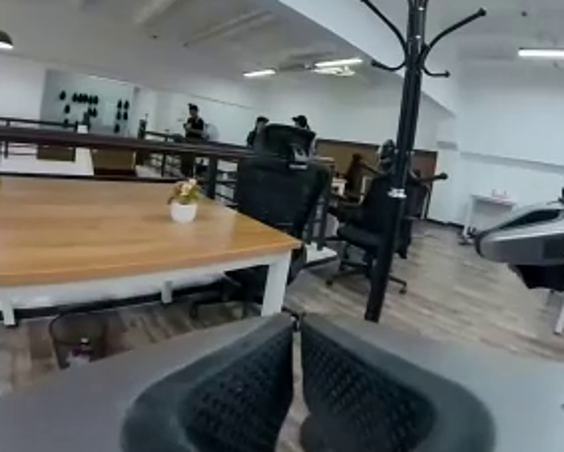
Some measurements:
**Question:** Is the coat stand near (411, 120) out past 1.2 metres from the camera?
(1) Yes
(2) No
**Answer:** 2

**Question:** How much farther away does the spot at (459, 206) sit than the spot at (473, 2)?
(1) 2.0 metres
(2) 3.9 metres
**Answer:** 1

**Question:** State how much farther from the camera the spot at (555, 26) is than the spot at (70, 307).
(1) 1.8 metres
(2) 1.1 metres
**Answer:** 2

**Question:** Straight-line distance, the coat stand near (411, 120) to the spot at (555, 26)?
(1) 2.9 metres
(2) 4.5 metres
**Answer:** 2

